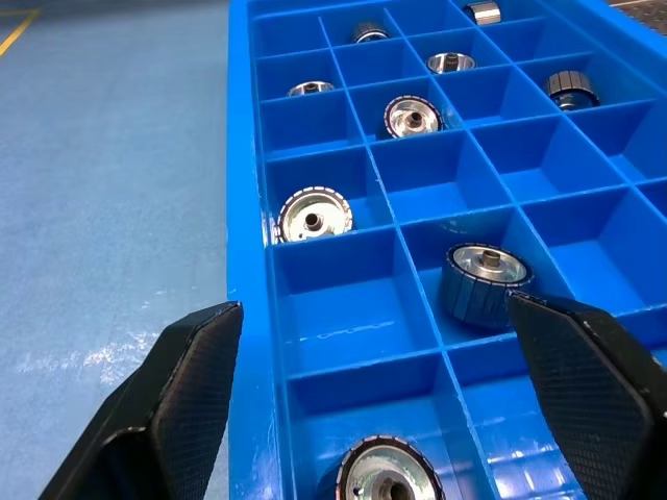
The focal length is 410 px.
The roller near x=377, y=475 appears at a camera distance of 4.8 inches.
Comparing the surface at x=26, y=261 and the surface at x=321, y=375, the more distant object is the surface at x=26, y=261.
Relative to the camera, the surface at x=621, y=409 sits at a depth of 2.5 inches.
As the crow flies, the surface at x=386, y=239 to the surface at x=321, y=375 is 2.7 inches.
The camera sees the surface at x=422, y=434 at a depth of 5.9 inches.
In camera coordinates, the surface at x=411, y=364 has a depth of 5.6 inches.
